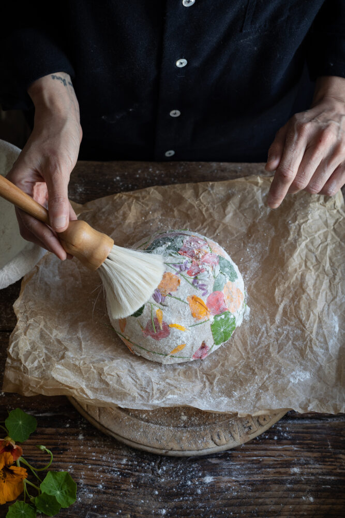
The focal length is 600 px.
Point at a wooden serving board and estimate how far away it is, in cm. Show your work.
Position in the image: (177, 428)
Edges: (76, 408), (281, 417)
Span in the image = √((281 - 76)² + (417 - 408)²) = 205 px
Physical span ≈ 27.1 cm
Distance = focal length · physical span / span in the image = 600 · 27.1 / 205 = 79.3 cm
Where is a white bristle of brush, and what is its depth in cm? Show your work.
Position in the image: (130, 279)
Edges: (110, 317), (144, 250)
Span in the image = √((144 - 110)² + (317 - 250)²) = 75 px
Physical span ≈ 9.8 cm
Distance = focal length · physical span / span in the image = 600 · 9.8 / 75 = 78.4 cm
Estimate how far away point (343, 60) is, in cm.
84.7
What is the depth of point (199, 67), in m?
0.862
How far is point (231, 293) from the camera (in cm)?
82.2
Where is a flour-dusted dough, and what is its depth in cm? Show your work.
Position in the image: (186, 300)
Edges: (158, 360), (213, 241)
Span in the image = √((213 - 158)² + (360 - 241)²) = 131 px
Physical span ≈ 17.6 cm
Distance = focal length · physical span / span in the image = 600 · 17.6 / 131 = 80.6 cm
